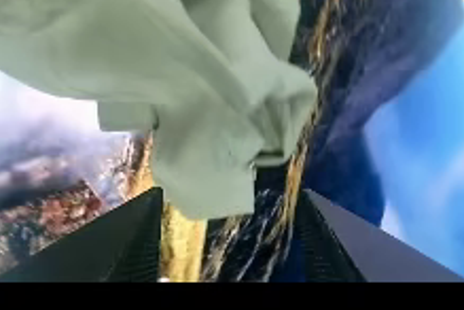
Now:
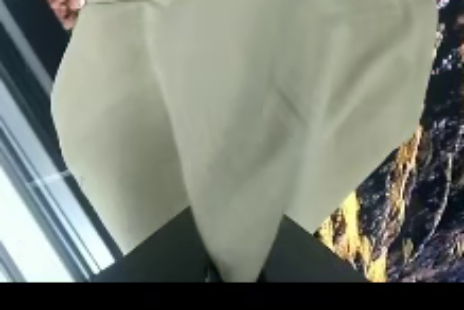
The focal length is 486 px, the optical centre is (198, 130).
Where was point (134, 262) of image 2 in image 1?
on the gripper
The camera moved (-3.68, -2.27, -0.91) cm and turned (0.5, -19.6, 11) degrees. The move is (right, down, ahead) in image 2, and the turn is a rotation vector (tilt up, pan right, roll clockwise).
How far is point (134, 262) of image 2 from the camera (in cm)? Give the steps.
In image 1: it moves with the camera, so can't triangulate
Depth by eye ≈ 10.8 cm
